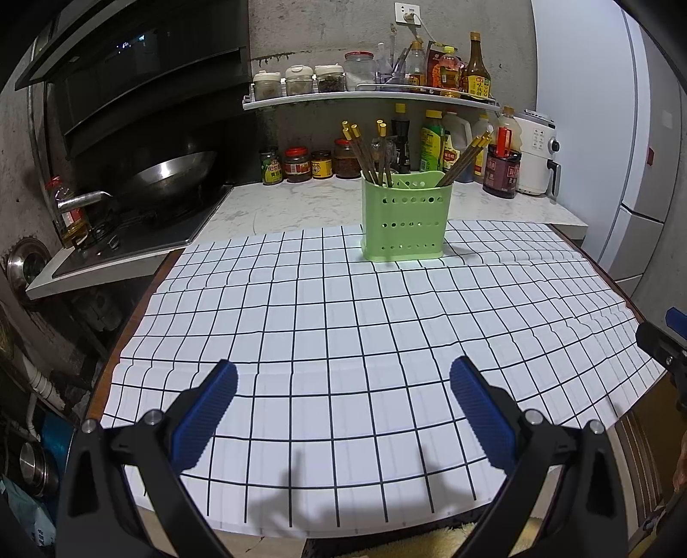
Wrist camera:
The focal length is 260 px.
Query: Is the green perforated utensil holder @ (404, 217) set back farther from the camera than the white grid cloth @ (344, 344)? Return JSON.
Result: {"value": true}
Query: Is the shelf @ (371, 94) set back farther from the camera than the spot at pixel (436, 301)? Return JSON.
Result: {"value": true}
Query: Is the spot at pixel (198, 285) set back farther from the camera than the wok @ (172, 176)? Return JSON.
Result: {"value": false}
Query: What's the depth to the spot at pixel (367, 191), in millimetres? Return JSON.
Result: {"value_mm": 367}
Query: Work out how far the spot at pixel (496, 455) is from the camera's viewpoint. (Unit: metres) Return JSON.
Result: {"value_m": 0.06}
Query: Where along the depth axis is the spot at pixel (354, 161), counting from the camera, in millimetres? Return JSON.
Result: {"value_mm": 768}
